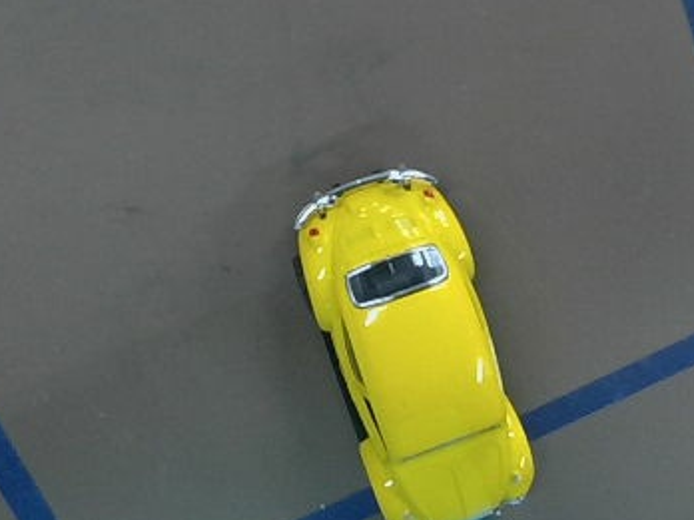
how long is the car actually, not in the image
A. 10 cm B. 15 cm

A. 10 cm

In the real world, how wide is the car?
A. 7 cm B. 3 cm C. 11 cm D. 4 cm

D. 4 cm

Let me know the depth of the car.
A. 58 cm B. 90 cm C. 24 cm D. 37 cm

C. 24 cm

